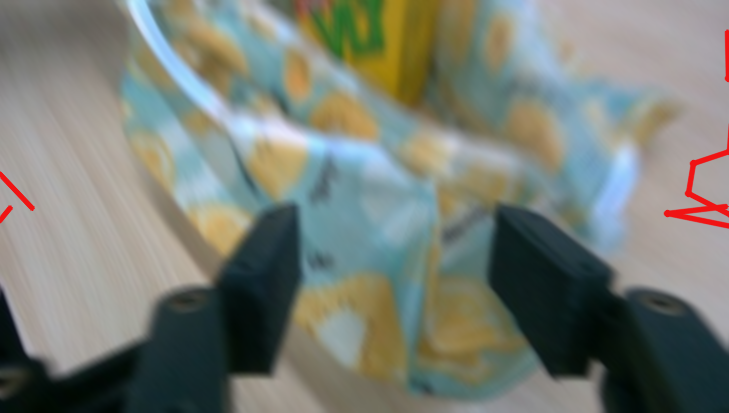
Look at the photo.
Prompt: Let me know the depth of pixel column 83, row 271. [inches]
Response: around 6.7 in

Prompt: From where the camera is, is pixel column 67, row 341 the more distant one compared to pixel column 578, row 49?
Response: no

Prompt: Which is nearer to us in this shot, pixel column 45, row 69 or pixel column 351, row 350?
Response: pixel column 351, row 350

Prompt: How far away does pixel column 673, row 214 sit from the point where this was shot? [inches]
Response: around 7.3 in

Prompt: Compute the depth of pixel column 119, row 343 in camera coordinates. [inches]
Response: around 6.0 in

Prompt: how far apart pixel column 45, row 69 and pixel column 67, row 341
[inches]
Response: around 7.8 in

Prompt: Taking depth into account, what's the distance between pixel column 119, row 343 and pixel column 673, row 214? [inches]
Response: around 10.3 in

